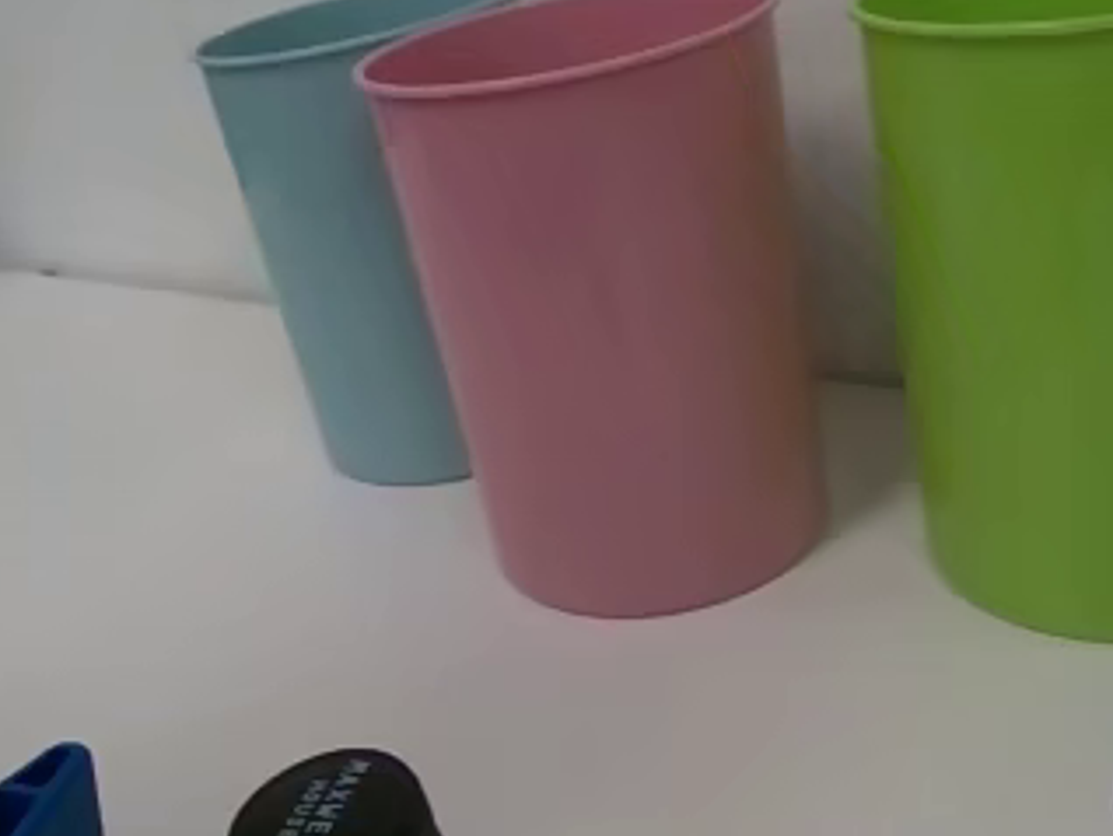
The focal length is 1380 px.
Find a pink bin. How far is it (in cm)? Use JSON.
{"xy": [607, 243], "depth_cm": 48.5}
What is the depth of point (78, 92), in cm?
101.2
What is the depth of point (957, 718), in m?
0.466
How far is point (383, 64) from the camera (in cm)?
55.1
